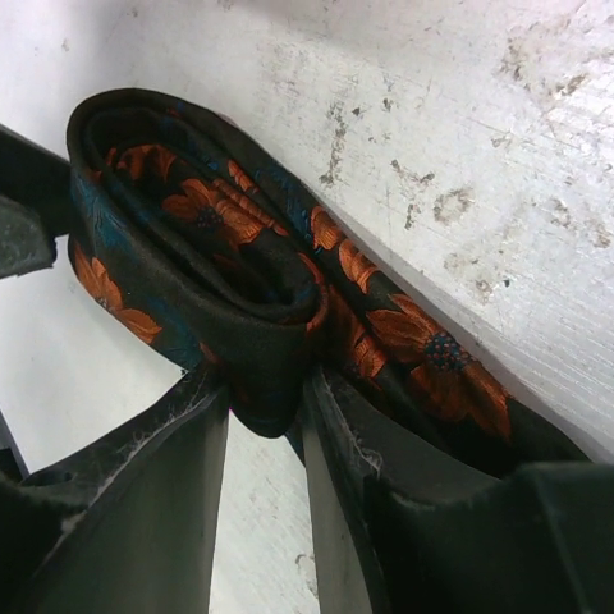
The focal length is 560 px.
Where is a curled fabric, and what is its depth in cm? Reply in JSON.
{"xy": [214, 255], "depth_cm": 14.9}
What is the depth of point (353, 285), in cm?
13.6
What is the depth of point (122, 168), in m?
0.16
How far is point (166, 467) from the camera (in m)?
0.08
